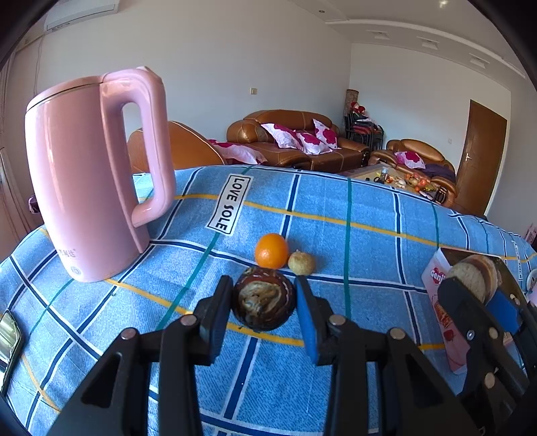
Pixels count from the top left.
Not the length, the width: how wide is the dark brown round fruit at (262,303) in centimetres? A rough figure will do. Leave out the unit.
=> 4
Could you tell me how far apart the dark brown round fruit at (262,303) and the small yellowish fruit at (301,263) really are in centimetres? A rough figure will do. Leave out the unit.
=> 11
From the camera's point of view, which is nearer: the dark brown round fruit at (262,303) or the small yellowish fruit at (301,263)?
=> dark brown round fruit
